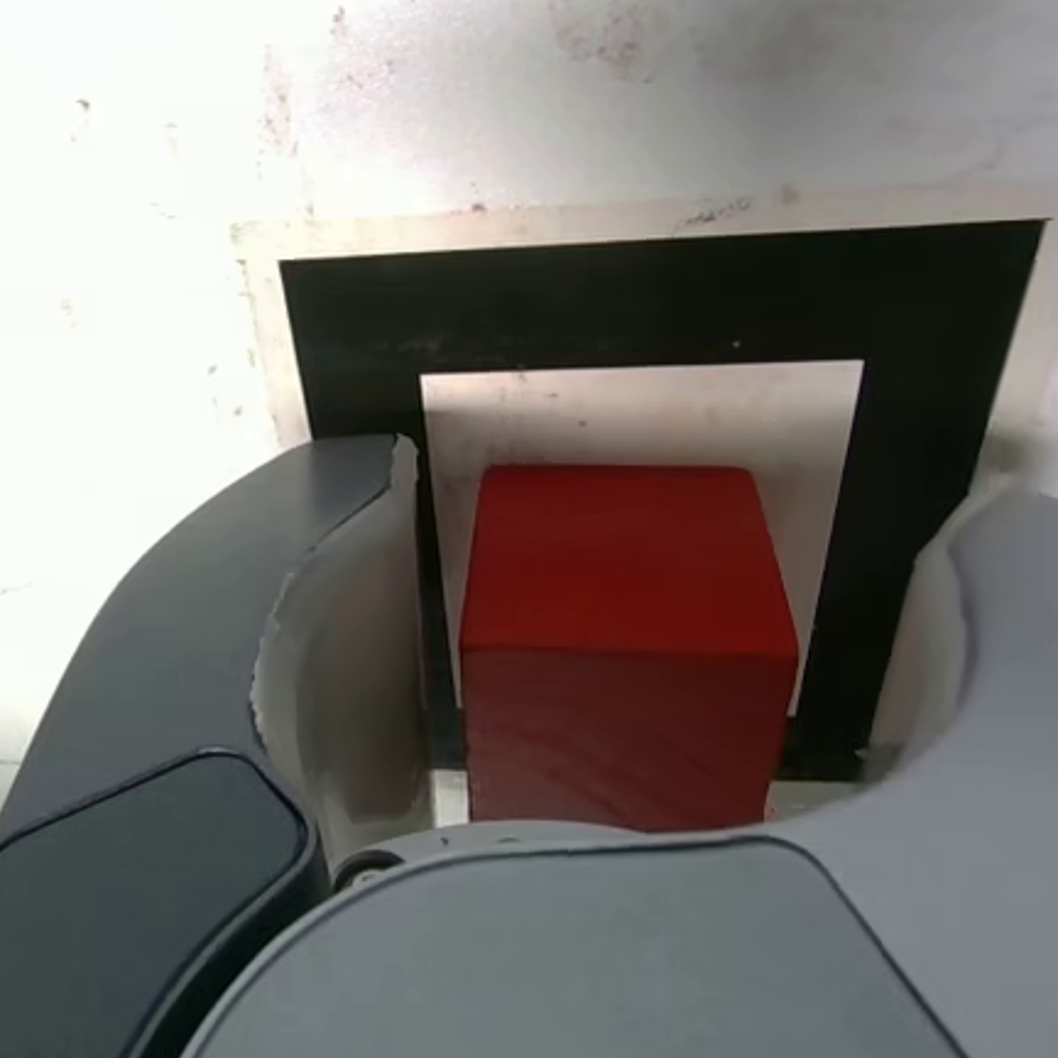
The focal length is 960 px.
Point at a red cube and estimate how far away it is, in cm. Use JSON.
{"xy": [625, 625], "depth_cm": 11.8}
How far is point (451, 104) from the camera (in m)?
0.118
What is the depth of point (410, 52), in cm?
11.5
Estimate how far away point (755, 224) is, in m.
0.121
